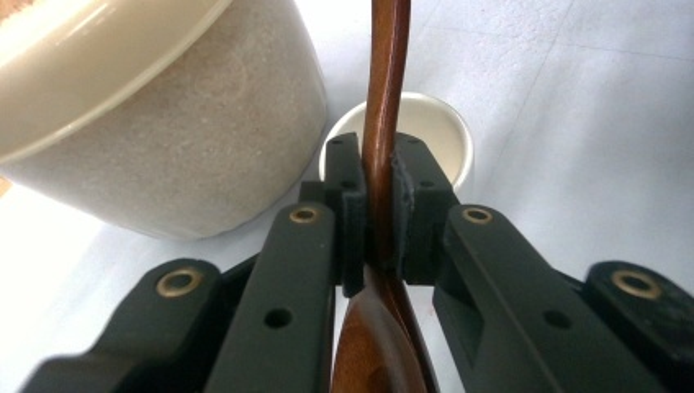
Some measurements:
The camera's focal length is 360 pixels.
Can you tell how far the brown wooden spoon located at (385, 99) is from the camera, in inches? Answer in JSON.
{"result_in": 3.7}
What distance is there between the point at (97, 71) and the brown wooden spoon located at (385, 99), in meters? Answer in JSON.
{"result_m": 0.086}
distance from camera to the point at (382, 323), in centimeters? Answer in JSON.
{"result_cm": 8.8}
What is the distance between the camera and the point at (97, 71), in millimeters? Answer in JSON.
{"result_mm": 105}
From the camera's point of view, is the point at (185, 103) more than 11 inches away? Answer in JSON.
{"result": false}
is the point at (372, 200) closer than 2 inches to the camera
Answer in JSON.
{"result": false}
